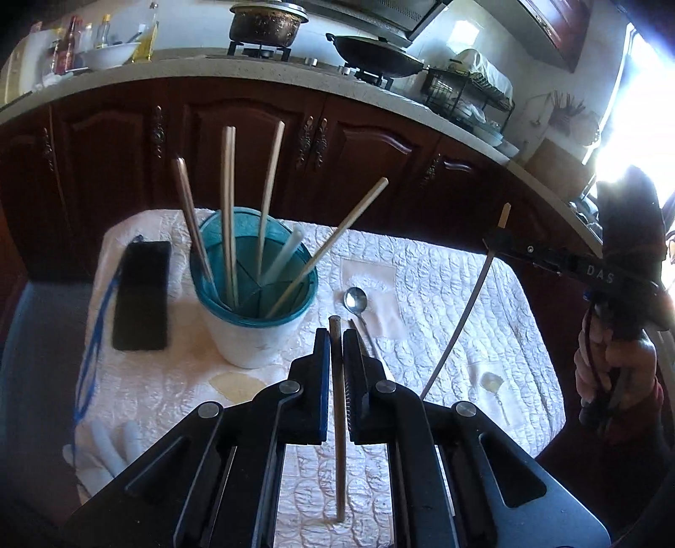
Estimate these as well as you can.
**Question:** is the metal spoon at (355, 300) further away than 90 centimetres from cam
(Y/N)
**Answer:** N

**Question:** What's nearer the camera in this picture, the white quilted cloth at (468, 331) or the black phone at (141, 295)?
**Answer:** the black phone

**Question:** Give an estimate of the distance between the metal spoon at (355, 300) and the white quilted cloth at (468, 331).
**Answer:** 23.0 centimetres

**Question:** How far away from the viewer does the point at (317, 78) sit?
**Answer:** 48.3 centimetres

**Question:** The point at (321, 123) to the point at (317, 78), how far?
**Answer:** 13.0 centimetres

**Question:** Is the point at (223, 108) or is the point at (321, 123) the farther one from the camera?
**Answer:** the point at (321, 123)

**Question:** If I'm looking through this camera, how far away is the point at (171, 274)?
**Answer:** 30.4 centimetres

